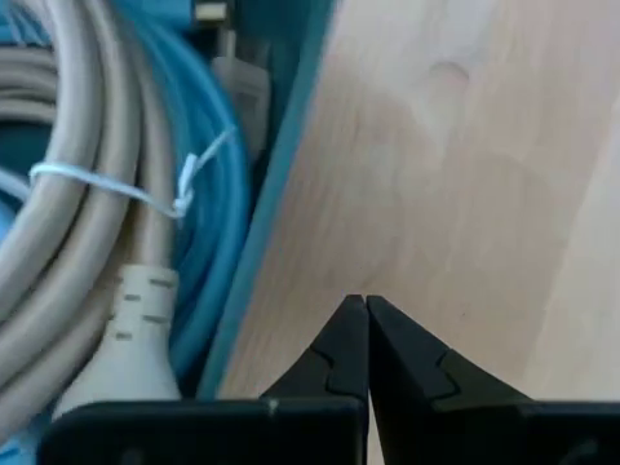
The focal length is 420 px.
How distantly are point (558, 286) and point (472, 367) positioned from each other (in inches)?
3.38

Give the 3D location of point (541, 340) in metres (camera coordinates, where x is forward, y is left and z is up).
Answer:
(0.134, -0.076, -0.035)

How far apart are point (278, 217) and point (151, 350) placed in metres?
0.065

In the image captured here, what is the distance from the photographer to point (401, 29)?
138 mm

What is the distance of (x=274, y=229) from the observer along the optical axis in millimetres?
141

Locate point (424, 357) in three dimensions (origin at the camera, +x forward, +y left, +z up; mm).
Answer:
(71, -20, -21)

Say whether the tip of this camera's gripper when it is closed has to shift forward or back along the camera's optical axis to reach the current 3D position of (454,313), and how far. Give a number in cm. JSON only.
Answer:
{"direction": "forward", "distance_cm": 2.7}

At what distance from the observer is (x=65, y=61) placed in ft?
0.306

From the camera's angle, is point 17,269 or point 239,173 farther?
point 239,173

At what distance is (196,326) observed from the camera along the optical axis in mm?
112

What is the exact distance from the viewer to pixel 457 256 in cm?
13.6

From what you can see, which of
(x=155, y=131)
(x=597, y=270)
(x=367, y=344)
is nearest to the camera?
(x=367, y=344)

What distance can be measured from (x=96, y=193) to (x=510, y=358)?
0.130 metres

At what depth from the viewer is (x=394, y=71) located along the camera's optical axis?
13.8 centimetres

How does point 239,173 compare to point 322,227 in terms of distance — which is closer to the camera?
point 239,173

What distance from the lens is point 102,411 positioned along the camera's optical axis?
0.036 metres

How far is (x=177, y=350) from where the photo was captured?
110mm

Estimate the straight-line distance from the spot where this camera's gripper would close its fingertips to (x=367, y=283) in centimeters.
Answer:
3.0

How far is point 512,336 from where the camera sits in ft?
0.441

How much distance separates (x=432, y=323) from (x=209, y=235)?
7.7cm

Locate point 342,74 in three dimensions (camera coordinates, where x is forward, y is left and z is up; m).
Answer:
(0.139, -0.011, 0.053)

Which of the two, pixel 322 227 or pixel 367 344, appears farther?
pixel 322 227

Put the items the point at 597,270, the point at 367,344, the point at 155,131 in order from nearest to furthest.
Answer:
the point at 367,344 → the point at 155,131 → the point at 597,270

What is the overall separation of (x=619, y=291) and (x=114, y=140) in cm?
15.4

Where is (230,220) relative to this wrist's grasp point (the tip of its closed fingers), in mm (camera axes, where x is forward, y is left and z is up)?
(8, 36, 24)

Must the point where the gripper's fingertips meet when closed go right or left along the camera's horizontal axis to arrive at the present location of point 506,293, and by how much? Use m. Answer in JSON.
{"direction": "right", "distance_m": 0.051}

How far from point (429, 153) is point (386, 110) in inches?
0.79
